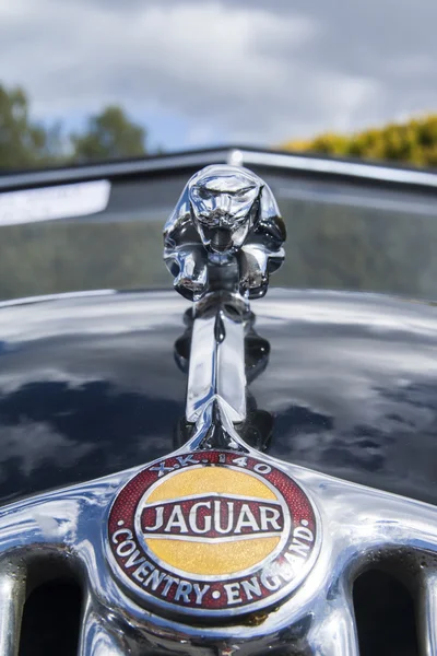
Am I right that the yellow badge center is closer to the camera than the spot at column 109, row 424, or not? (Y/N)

Y

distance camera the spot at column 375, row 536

39.9 centimeters

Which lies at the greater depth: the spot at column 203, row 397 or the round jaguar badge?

The spot at column 203, row 397

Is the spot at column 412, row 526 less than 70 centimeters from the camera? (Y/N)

Y

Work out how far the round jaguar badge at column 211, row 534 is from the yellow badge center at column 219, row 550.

0.7 centimeters

